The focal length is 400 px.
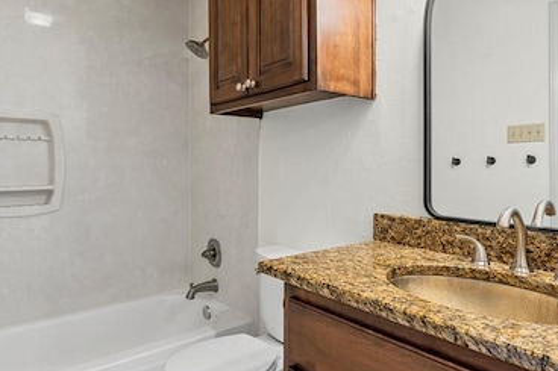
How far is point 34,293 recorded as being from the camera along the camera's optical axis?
2.17 m

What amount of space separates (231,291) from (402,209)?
52.3 inches

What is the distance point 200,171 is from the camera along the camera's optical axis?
102 inches

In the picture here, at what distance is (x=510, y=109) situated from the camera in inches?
42.5

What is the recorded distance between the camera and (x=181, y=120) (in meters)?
2.67

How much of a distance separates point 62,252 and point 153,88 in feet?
3.67

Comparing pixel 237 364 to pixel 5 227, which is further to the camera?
pixel 5 227

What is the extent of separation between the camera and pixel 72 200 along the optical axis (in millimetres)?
2269

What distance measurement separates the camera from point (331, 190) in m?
1.60

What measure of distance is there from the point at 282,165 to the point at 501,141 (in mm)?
971

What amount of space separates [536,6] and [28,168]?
7.70 ft

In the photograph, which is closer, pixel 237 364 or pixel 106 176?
pixel 237 364

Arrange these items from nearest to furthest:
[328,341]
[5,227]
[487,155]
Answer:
[328,341]
[487,155]
[5,227]

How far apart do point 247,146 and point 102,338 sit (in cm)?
142

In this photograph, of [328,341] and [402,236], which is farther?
[402,236]

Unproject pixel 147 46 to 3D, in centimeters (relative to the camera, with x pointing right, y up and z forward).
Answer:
(-84, 90, 249)

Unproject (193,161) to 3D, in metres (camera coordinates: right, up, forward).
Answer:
(-0.58, 0.17, 2.67)

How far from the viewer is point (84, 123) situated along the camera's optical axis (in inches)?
89.7

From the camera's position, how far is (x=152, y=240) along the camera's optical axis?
258cm

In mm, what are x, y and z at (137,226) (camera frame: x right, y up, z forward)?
(-897, -251, 2520)

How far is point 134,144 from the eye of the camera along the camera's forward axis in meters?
2.48

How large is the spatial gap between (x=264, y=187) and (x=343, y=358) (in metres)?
1.23

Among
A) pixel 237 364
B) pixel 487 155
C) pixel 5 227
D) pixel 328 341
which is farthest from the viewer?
pixel 5 227
